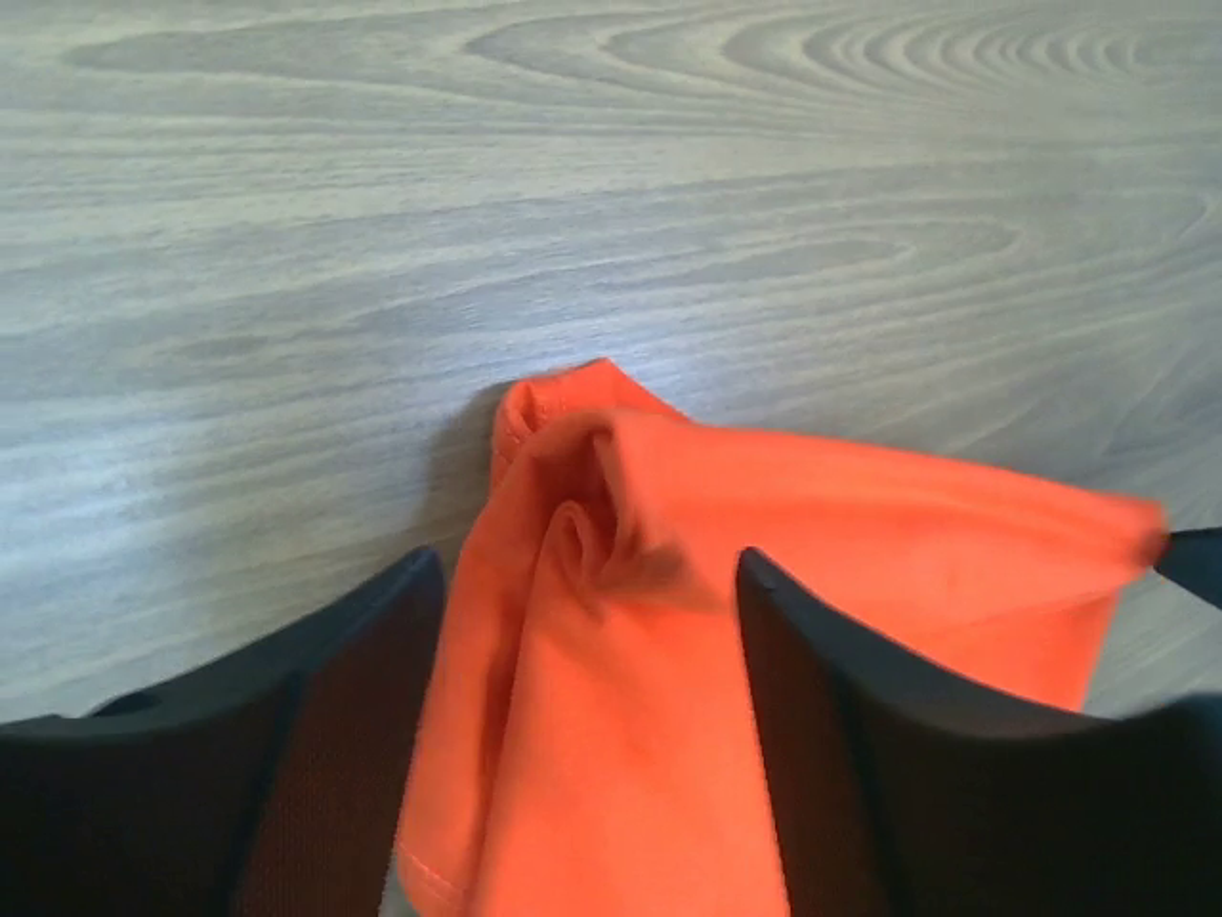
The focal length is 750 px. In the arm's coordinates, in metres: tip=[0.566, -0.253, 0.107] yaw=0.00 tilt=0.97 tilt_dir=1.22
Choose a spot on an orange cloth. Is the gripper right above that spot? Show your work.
Orange cloth: pixel (587, 782)
Where the gripper would land: (502, 541)
Error right in the picture ≈ 0.025 m
Error up in the picture ≈ -0.069 m
Picture right, in the arm's axes = (cos(yaw), sin(yaw)) = (cos(0.00), sin(0.00)) = (1.000, 0.000)
Picture up, in the arm's axes = (-sin(yaw), cos(yaw)) = (0.000, 1.000)
Move = error right · picture right + error up · picture up = 0.025 · (1.000, 0.000) + (-0.069) · (0.000, 1.000) = (0.025, -0.069) m
Goal = tip + move = (0.566, -0.253) + (0.025, -0.069) = (0.591, -0.322) m
Distance to move = √(0.025² + (-0.069)²) = 0.073 m
Lined up (within 0.02 m)? 0.073 ≥ 0.02, so no
